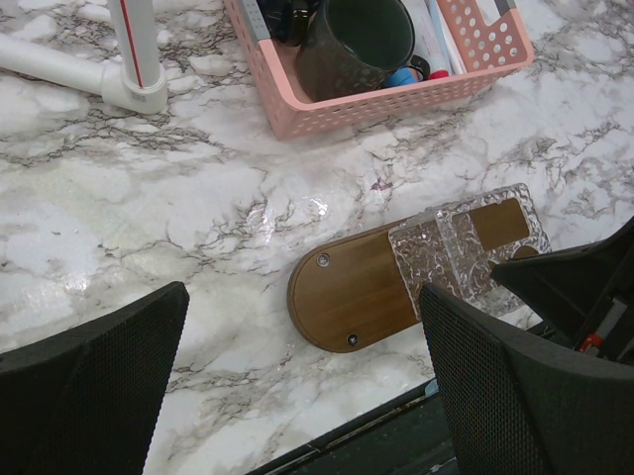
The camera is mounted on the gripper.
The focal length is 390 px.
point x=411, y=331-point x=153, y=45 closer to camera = point x=153, y=45
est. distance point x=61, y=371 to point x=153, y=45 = 25.4 centimetres
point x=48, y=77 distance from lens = 31.2 centimetres
